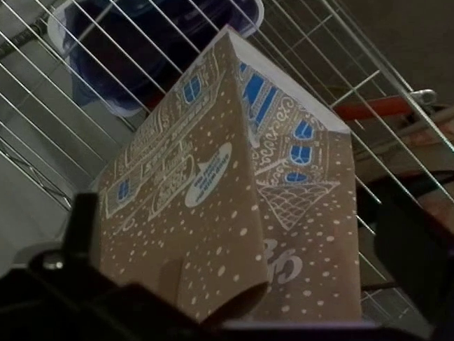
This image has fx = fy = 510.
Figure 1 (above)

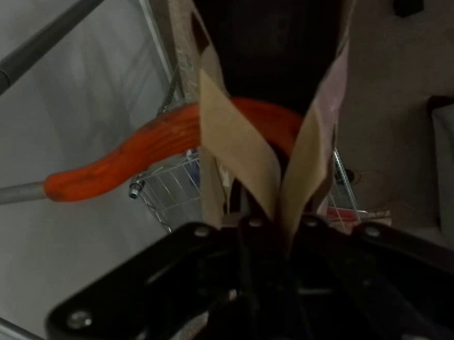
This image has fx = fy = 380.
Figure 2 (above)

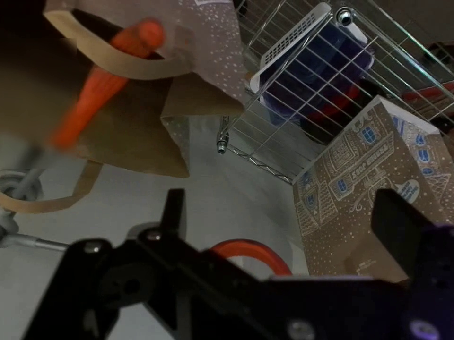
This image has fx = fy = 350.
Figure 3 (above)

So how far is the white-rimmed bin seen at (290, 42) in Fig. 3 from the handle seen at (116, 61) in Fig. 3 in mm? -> 704
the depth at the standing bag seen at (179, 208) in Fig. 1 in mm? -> 370
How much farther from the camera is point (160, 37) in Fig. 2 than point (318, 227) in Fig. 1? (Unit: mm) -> 1068
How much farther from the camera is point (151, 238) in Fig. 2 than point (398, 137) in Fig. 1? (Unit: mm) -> 228
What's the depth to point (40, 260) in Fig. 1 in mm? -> 110
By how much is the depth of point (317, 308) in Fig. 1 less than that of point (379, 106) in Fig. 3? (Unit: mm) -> 414
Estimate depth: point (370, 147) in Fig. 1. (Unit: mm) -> 892
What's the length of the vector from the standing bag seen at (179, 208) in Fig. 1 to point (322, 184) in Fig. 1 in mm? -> 141
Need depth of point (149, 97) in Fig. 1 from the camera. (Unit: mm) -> 738
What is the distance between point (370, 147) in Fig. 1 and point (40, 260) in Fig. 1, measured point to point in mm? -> 831
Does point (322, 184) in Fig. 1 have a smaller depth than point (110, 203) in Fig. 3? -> Yes
